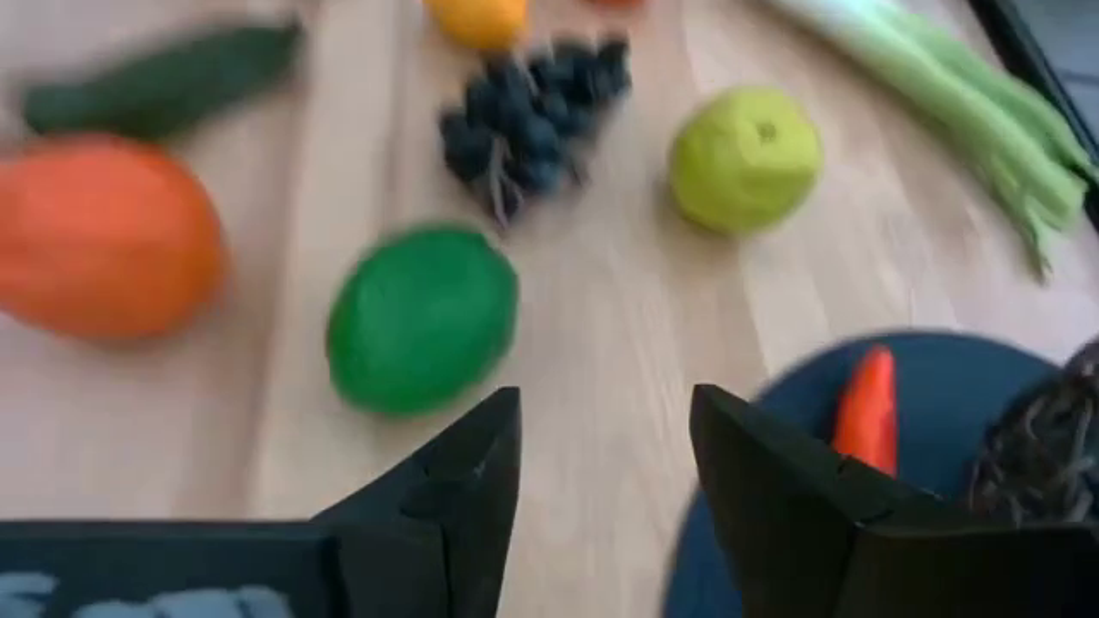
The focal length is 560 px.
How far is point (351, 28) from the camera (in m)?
0.32
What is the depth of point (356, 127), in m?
0.29
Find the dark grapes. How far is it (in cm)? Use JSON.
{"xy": [531, 114], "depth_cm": 26.3}
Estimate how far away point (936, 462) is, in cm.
28.0
